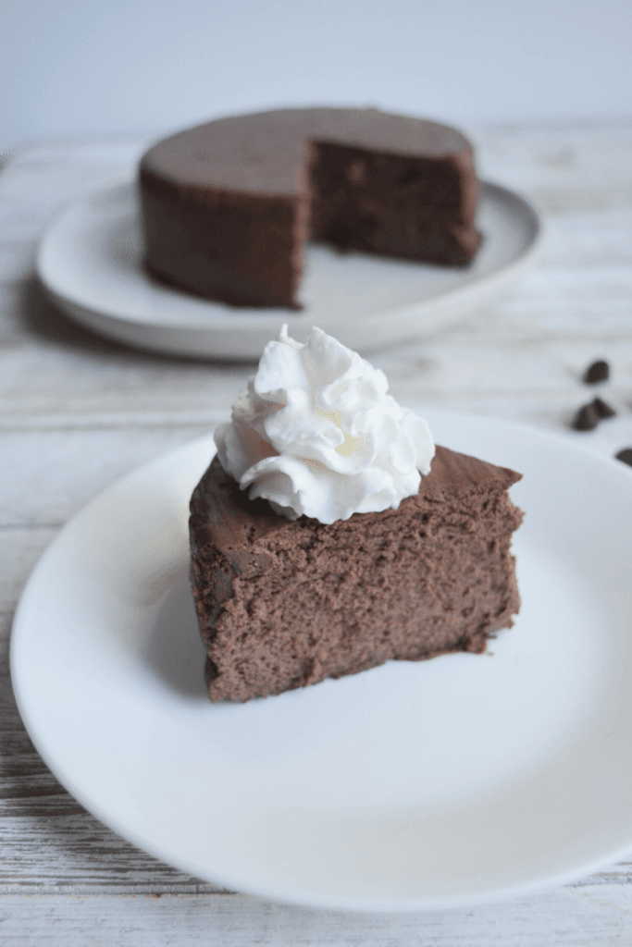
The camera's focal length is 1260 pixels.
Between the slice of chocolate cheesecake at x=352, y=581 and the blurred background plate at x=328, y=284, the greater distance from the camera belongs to the blurred background plate.
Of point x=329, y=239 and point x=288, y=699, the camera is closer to point x=288, y=699.
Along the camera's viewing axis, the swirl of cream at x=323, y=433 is 35.7 cm out.
